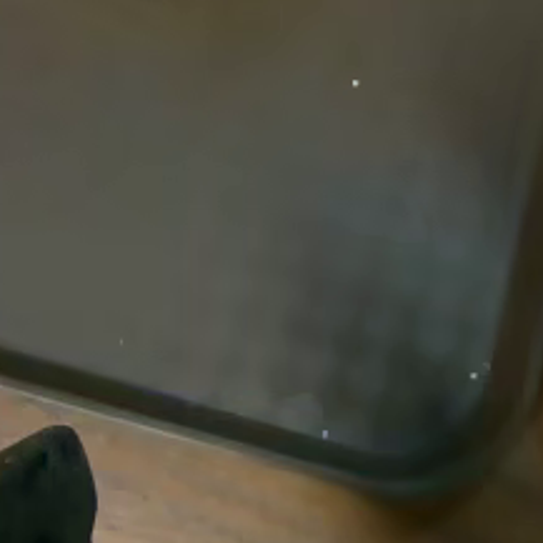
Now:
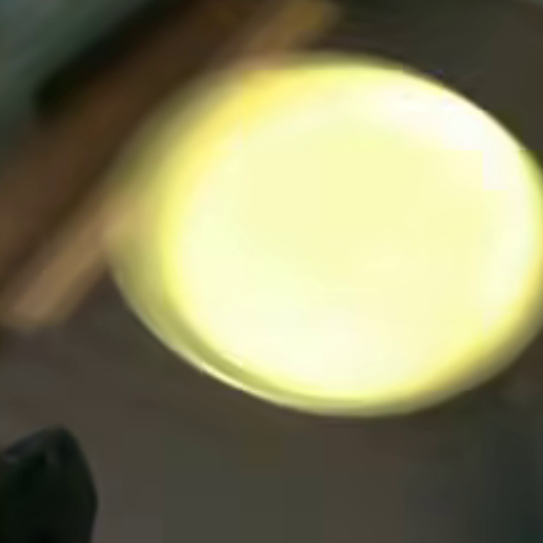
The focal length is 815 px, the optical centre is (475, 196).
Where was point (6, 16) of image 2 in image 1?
out of view
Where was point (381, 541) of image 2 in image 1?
[198, 261]
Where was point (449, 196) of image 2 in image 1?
out of view
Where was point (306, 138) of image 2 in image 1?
out of view
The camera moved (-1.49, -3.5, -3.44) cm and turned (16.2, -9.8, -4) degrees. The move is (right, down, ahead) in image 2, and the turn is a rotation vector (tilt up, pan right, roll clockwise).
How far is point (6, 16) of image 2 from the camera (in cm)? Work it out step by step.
Same point in image 1: out of view, so can't triangulate
Estimated depth: about 35.1 cm
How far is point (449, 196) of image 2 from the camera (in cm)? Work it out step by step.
Same point in image 1: out of view, so can't triangulate
Estimated depth: about 40.0 cm
